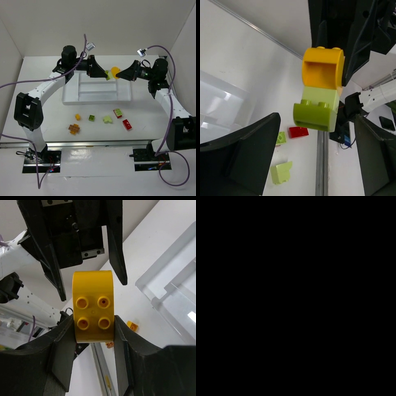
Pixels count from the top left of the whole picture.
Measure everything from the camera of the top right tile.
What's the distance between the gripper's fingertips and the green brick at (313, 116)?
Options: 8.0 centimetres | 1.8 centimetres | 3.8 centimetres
1.8 centimetres

